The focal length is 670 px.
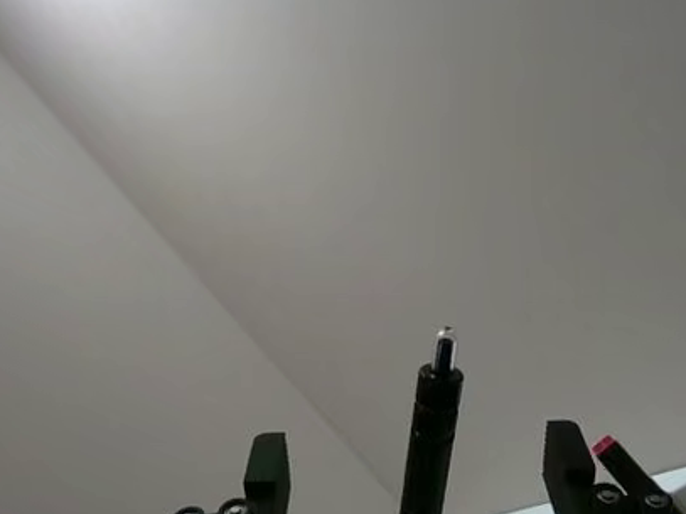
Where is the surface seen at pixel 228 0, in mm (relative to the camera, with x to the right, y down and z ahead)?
(-103, -233, 609)

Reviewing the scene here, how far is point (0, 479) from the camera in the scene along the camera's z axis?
0.703 meters

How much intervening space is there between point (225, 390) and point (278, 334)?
9.9cm

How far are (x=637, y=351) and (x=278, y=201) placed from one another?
1.290ft

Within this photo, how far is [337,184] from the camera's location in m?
0.648

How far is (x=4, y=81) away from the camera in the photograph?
0.896 metres

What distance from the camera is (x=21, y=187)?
0.854 metres

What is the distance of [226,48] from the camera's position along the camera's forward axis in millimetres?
646

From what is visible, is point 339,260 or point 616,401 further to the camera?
point 339,260

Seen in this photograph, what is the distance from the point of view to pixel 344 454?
0.918 meters

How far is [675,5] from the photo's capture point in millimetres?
364

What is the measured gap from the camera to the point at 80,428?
2.548 ft

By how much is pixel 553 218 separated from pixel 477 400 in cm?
25.8

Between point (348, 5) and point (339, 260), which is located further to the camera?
point (339, 260)

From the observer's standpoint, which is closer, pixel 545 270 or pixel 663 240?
pixel 663 240

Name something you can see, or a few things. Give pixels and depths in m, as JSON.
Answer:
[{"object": "pen", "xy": [427, 455], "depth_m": 0.183}]

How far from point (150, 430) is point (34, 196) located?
1.072 ft

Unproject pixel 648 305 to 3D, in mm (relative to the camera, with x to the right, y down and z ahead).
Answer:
(232, 37, 486)
